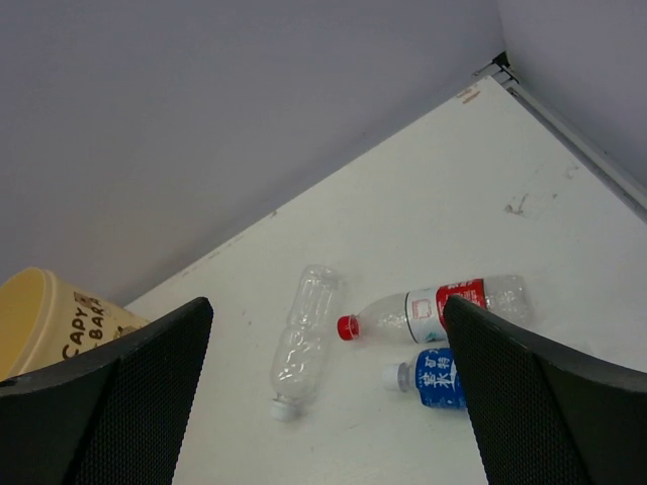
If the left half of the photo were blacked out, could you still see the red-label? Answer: yes
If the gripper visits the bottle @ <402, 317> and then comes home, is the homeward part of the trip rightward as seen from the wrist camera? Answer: no
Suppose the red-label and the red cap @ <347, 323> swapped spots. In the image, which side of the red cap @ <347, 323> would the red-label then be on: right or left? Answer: left
